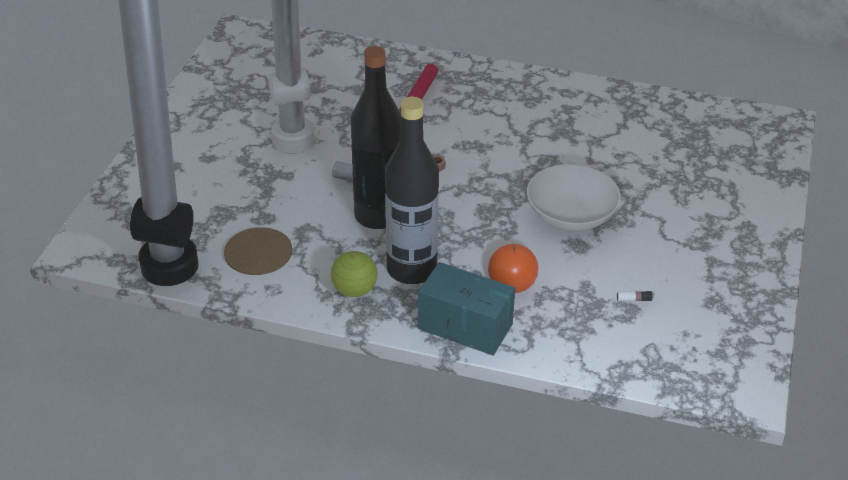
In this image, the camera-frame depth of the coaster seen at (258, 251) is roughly 6ft.
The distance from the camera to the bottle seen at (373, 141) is 6ft.
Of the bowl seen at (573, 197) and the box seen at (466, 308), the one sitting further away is the bowl.
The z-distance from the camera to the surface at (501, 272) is 6ft.
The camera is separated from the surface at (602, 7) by 14ft.
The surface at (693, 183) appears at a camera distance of 7ft.
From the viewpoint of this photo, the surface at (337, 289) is 6ft away.
